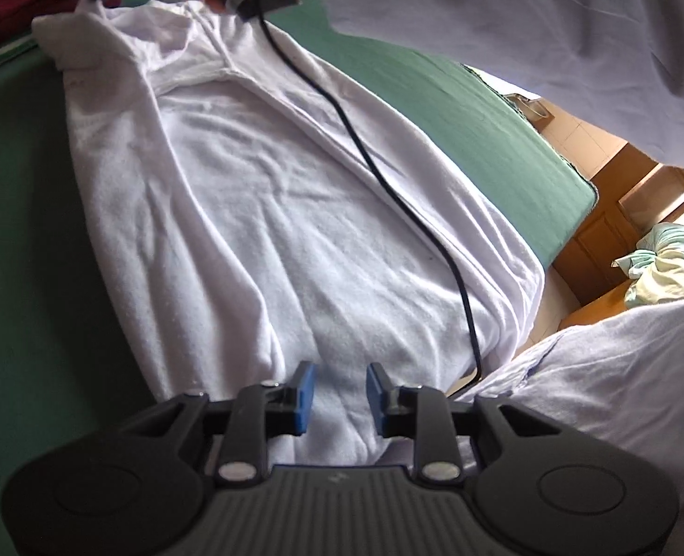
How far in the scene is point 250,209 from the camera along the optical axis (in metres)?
0.213

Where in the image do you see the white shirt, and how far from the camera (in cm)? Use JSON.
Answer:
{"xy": [255, 219], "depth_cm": 21.0}

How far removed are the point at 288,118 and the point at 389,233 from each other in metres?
0.133

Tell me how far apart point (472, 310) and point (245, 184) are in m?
0.174

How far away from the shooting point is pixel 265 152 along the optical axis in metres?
0.244

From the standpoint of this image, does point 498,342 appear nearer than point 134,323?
No

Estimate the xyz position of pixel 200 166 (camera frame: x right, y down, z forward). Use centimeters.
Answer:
(-9.6, -7.7, 21.5)

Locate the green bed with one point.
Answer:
(18, 236)

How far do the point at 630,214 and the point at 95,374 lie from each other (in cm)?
172.8

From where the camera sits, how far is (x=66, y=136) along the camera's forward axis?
7.92 inches

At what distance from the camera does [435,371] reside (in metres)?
0.194

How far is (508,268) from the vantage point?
0.249 meters

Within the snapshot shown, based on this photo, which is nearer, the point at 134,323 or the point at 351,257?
the point at 134,323

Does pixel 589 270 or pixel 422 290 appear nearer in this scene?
pixel 422 290

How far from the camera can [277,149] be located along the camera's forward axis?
0.248 metres

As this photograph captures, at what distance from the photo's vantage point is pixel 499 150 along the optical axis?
0.366m

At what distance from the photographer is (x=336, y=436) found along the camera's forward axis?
16.2cm

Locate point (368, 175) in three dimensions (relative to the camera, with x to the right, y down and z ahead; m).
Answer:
(0.020, -0.077, 0.254)

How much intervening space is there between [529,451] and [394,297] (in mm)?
153
